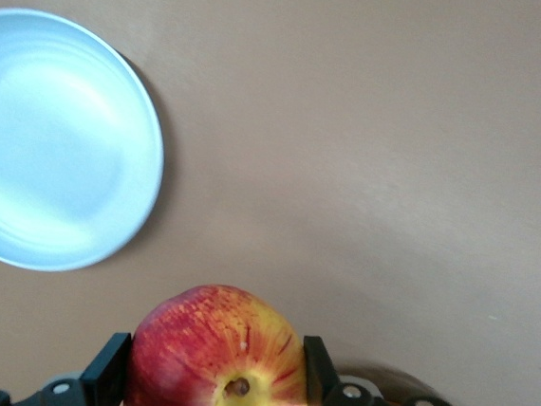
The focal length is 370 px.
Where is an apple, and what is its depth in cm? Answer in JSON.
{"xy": [216, 376], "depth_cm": 11.9}
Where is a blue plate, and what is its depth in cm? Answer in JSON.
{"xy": [48, 148], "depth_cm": 30.2}
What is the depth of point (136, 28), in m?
0.287
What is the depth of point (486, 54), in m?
0.294
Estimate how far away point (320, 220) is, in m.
0.327
